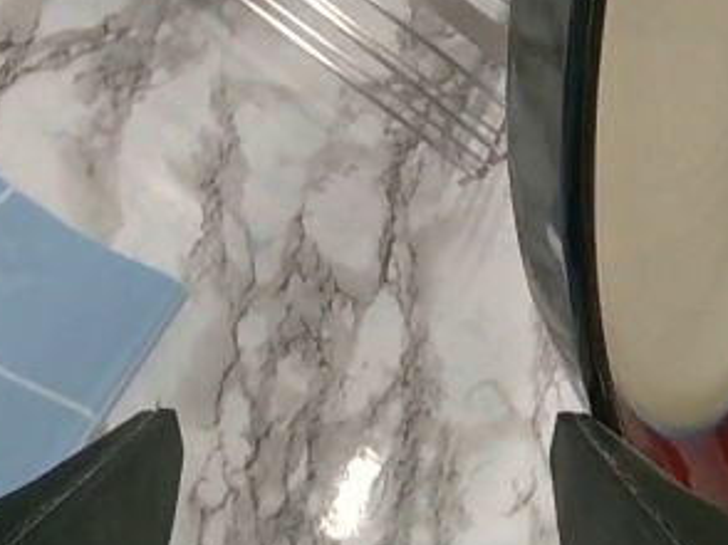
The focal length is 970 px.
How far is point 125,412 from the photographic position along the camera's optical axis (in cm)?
37.8

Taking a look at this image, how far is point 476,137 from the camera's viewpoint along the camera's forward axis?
0.573 metres

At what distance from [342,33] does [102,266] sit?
228mm

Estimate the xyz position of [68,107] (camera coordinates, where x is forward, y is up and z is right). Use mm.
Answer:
(437, 72, -130)

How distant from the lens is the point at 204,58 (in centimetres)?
49.4

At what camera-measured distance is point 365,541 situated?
0.405 m

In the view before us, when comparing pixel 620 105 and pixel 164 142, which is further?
pixel 164 142

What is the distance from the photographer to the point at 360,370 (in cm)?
44.8

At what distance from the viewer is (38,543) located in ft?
0.312

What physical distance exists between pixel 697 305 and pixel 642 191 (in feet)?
0.130

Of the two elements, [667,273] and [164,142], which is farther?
[164,142]

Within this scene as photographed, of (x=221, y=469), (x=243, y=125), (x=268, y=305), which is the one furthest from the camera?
(x=243, y=125)

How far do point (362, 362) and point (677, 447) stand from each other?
10.49 inches

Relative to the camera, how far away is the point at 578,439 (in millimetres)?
131

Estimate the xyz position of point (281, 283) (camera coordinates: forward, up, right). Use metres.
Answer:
(0.448, -0.005, -0.038)

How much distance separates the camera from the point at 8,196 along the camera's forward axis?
0.398 meters

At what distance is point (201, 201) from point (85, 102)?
6.7 centimetres

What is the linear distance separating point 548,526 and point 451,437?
2.55 inches

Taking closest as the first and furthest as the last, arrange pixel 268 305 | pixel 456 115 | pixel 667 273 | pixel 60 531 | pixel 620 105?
1. pixel 60 531
2. pixel 620 105
3. pixel 667 273
4. pixel 268 305
5. pixel 456 115

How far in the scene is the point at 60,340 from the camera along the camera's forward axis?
1.237 feet

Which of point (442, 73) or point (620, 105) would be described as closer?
point (620, 105)

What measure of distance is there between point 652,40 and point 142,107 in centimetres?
32.5

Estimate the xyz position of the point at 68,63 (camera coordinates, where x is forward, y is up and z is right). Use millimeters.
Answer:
(449, 95, -134)
